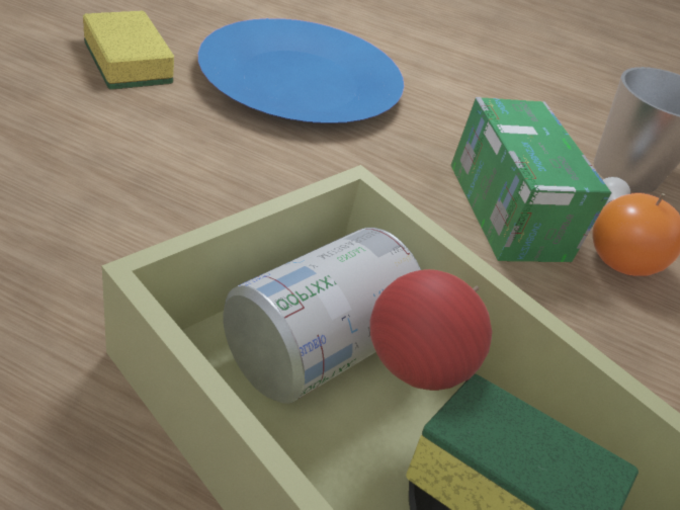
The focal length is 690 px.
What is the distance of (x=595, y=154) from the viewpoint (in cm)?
71.8

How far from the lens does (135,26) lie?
0.675 meters

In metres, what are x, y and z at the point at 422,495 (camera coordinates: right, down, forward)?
(0.044, 0.129, 0.378)

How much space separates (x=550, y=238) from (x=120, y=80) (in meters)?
0.407

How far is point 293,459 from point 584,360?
0.172 metres

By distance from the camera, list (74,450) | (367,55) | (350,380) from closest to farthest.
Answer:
(74,450)
(350,380)
(367,55)

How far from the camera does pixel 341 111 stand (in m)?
0.669

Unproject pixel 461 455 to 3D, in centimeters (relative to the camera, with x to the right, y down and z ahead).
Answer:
(5.6, 9.3, 32.6)

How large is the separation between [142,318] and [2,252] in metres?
0.174

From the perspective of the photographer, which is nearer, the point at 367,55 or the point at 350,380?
the point at 350,380

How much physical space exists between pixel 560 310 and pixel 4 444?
0.390m

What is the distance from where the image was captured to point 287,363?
0.377m

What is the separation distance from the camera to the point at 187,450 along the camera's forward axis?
1.229 ft

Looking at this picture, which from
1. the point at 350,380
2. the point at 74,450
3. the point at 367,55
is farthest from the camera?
the point at 367,55

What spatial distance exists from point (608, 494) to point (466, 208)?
321 millimetres

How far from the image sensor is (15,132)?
22.30 inches

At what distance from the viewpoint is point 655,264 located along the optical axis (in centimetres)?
54.9

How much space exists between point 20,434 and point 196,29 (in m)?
0.522

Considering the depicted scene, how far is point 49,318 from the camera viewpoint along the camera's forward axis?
0.433m

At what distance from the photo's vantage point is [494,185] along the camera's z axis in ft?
1.867

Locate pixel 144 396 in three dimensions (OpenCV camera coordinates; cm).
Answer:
(-11.4, 8.2, 39.8)
